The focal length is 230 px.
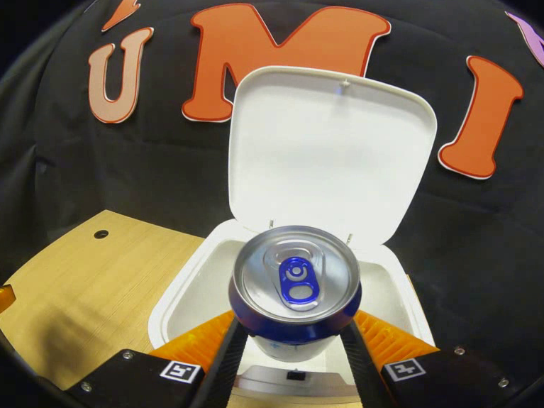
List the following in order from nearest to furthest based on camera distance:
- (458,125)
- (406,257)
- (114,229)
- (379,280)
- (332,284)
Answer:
(332,284) → (379,280) → (458,125) → (406,257) → (114,229)

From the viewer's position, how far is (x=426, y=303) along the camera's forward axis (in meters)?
0.534

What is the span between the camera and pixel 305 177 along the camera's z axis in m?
0.208

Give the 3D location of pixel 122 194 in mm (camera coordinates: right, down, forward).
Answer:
(-482, -42, 615)

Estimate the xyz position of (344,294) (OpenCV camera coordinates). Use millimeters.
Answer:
(30, 42, 84)

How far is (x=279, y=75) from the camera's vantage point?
16.3 centimetres

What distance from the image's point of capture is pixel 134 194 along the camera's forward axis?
0.596 meters

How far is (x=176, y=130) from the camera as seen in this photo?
42.2 cm

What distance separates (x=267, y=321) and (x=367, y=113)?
0.604 feet

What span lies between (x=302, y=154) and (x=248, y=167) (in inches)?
2.09

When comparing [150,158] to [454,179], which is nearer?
[454,179]

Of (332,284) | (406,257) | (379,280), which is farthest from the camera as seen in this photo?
(406,257)

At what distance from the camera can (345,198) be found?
8.31 inches

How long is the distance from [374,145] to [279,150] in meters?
0.085

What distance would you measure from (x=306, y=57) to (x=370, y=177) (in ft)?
0.827

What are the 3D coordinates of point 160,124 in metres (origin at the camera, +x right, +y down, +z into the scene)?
(-0.242, -0.195, 0.422)

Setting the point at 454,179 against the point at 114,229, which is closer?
the point at 454,179

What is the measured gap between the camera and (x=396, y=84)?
0.900ft

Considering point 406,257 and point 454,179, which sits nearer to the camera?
point 454,179

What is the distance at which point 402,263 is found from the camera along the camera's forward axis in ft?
1.616

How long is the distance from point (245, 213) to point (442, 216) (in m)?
0.421

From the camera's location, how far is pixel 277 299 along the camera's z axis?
0.280ft

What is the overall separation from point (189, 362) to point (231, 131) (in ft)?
0.660
